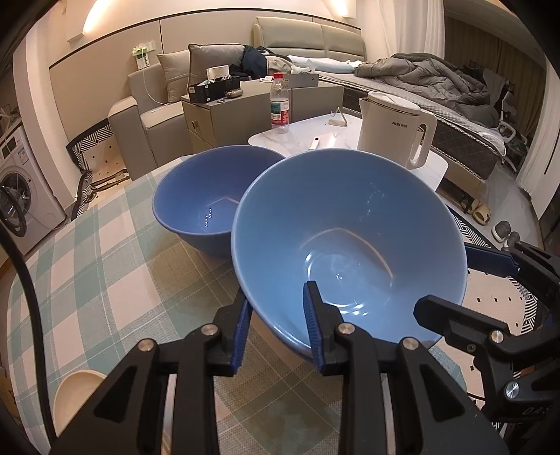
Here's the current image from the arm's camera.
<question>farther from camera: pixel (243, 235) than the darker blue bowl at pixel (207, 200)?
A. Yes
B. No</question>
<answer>B</answer>
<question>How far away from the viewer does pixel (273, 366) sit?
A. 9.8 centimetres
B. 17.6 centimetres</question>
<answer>B</answer>
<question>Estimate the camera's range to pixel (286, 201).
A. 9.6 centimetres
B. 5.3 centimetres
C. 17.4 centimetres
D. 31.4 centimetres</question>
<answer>C</answer>
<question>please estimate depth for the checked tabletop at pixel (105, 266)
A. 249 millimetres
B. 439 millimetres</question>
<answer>A</answer>
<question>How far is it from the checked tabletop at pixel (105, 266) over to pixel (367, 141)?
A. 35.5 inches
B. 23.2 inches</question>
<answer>B</answer>
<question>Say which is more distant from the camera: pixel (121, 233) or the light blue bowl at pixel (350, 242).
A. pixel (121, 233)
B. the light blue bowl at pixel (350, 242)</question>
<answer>A</answer>
